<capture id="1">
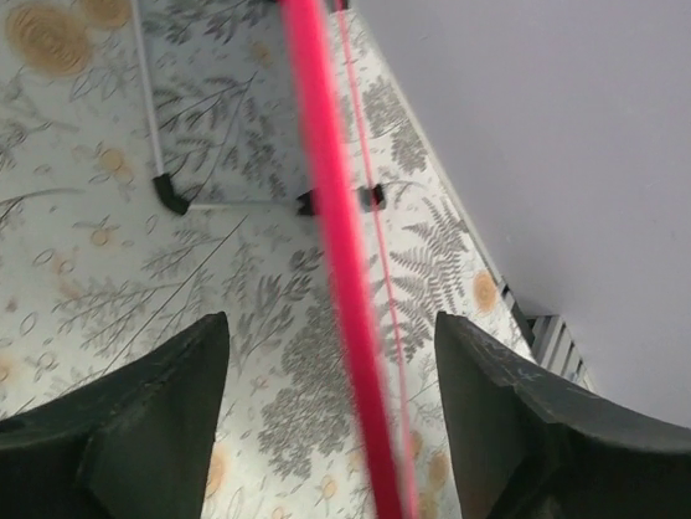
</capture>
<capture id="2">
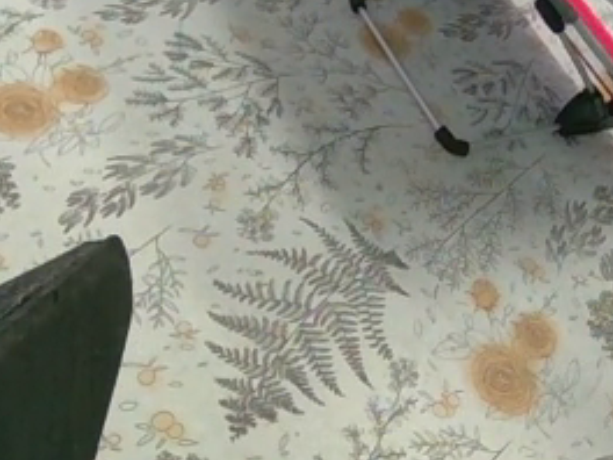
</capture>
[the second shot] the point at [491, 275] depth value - 0.618 m
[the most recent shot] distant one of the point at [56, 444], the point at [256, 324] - The point at [256, 324]
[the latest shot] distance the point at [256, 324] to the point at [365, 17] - 0.278 m
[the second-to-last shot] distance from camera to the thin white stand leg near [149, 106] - 0.300 m
